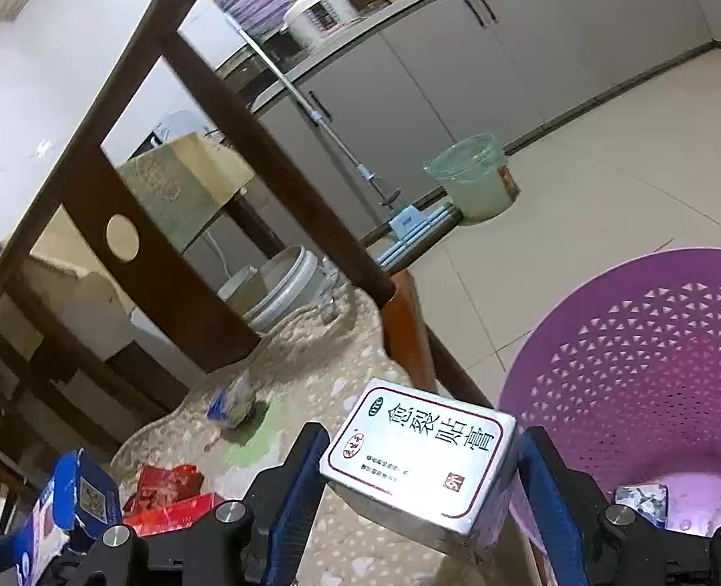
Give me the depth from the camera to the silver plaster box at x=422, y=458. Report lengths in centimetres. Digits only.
9.3
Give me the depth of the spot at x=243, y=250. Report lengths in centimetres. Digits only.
165.8
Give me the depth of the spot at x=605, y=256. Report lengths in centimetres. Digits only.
80.9
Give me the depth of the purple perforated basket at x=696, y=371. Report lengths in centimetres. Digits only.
23.8
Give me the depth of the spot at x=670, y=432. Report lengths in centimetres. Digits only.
28.8
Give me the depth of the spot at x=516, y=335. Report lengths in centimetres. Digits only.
83.1
